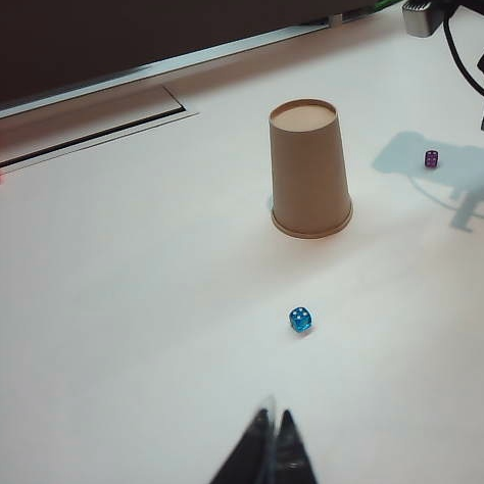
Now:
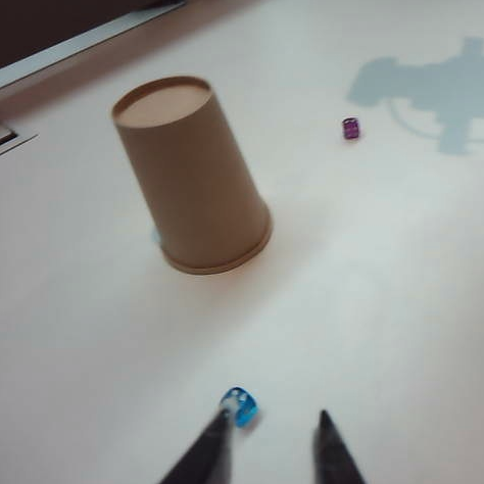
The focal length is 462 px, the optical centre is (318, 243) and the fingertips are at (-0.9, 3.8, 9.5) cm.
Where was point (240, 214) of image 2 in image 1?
[332, 202]
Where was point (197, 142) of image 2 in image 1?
[318, 147]
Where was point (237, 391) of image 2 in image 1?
[301, 309]
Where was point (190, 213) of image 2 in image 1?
[299, 193]
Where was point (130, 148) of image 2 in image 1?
[273, 142]
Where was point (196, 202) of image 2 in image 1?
[306, 187]
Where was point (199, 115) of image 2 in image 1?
[324, 130]
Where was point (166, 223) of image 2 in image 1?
[281, 197]
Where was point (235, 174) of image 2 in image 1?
[336, 175]
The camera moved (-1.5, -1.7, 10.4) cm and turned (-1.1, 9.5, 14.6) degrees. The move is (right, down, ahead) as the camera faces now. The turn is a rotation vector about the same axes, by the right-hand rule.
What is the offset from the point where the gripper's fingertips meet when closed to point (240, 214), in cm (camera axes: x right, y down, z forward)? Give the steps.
Match in image 1: (332, 202)
Lens distortion: small, but the shift is too small to rely on once the turn is undone
Depth by eye ≈ 26.3 cm
Right of the camera = (x - centre x) × depth / focal length = (240 - 318) × 26.3 / 462 = -4.4 cm
Down from the camera = (y - centre y) × depth / focal length = (214 - 243) × 26.3 / 462 = -1.7 cm
Offset = (right, down, depth) - fingertips = (-4.4, -1.7, 26.3) - (-0.9, 3.8, 9.5) = (-3.5, -5.5, 16.8) cm
Would the fingertips close on that exact spot? no
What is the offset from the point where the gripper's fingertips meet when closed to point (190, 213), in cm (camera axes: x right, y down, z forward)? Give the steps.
Match in image 1: (299, 193)
Lens distortion: small
Without the rotation = (299, 193) rotated by (1.1, -9.5, -14.6) degrees = (208, 199)
Shift in x = 208 - 190 = 18 px
Pixels from centre = 208 - 318 = -110 px
Depth = (focal length × move right - pixels from centre × move ahead) / shift = (462 × (-1.5) - (-110) × 10.4) / 18 = (-693 - (-1144)) / 18 = 451 / 18 = 25.1 cm
Right of the camera = (x - centre x) × depth / focal length = (190 - 318) × 25.1 / 462 = -7.0 cm
Down from the camera = (y - centre y) × depth / focal length = (213 - 243) × 25.1 / 462 = -1.6 cm
Offset = (right, down, depth) - fingertips = (-7.0, -1.6, 25.1) - (-0.9, 3.8, 9.5) = (-6.1, -5.4, 15.6) cm
Would the fingertips close on that exact spot? no
